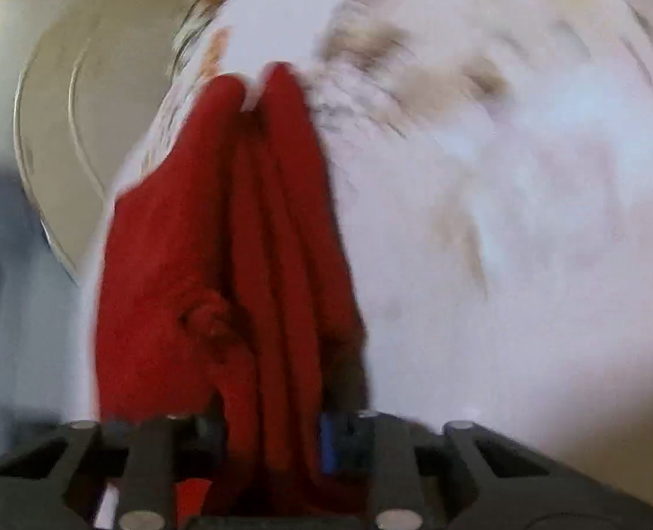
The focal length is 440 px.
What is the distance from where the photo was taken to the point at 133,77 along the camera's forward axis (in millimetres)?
1437

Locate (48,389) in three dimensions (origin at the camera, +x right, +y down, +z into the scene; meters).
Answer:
(-0.788, 0.346, 1.029)

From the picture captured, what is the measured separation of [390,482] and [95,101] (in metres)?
1.601

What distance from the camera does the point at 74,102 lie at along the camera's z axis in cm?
124.9

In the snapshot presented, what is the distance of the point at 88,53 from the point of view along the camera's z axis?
4.410ft

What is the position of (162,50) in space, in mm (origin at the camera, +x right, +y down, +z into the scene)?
(-654, -910, 1574)

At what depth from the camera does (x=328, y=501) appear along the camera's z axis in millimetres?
113

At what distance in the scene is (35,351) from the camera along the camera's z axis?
40.98 inches

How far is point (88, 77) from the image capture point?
1.317 metres

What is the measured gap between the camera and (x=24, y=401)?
0.980m

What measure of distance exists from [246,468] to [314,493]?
0.021 meters

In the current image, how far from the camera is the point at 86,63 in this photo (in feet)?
4.350

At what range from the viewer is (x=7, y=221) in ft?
3.495

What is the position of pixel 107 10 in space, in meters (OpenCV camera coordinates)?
(-0.888, -1.113, 1.467)
